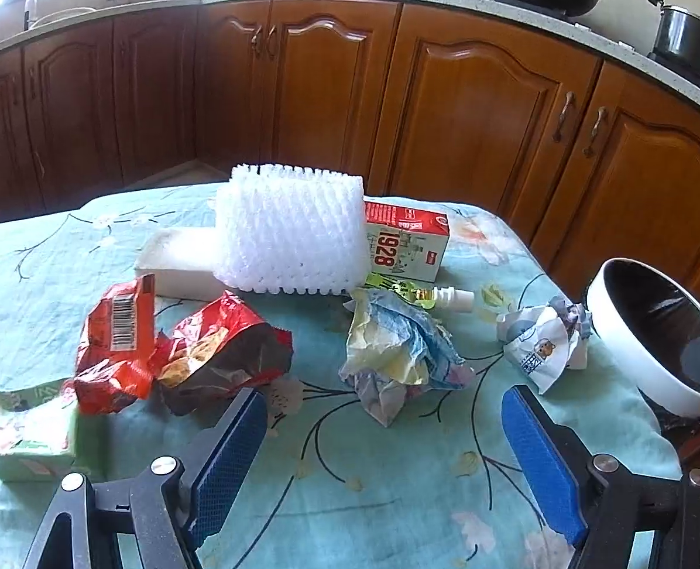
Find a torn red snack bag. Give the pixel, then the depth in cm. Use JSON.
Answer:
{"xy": [175, 351], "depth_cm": 18.5}

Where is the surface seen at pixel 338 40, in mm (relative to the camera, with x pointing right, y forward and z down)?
(-47, 799, -646)

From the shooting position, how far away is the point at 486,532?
0.506 feet

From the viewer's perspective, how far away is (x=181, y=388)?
0.558ft

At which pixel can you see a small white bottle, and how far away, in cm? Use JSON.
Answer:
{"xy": [448, 297], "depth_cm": 26.1}

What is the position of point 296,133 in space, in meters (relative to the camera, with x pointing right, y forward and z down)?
(-0.175, 1.061, -0.473)

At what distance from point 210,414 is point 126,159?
137.7cm

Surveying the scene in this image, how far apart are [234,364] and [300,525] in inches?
3.62

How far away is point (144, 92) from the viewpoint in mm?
1060

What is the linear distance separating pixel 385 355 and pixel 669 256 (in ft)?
2.493

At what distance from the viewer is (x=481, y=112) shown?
685 millimetres

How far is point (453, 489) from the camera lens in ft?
0.574

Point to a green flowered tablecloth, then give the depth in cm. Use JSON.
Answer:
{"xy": [380, 550], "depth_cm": 14.8}

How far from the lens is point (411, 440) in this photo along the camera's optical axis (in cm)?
19.8

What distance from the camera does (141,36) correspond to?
0.902 meters

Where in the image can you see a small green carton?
(29, 433)

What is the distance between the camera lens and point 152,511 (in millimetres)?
54

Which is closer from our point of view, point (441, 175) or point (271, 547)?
point (271, 547)

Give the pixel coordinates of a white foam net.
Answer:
(292, 234)

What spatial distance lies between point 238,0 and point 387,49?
0.646 metres

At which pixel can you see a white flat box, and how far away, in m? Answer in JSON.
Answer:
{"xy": [178, 263], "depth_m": 0.254}

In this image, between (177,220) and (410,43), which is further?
(410,43)

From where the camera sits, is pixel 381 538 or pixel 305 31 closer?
pixel 381 538
